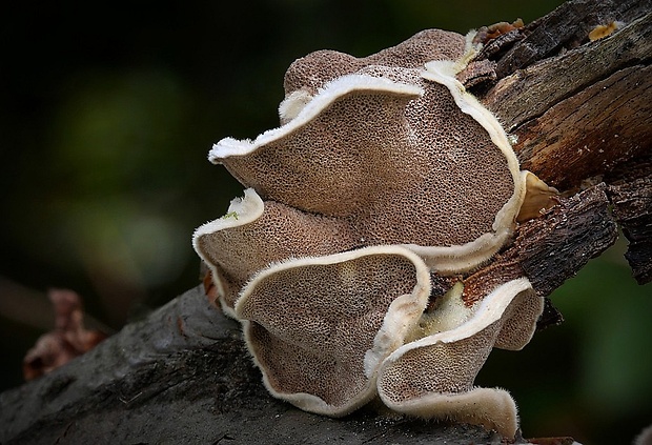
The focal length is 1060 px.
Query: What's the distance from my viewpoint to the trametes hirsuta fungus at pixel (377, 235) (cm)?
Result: 14.4
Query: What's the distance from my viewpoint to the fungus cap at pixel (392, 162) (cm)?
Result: 14.0
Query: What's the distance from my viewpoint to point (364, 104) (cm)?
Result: 13.5
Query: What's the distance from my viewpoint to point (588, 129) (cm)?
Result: 14.4
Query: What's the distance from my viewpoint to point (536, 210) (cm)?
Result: 14.2
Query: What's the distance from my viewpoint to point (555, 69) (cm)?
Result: 14.5
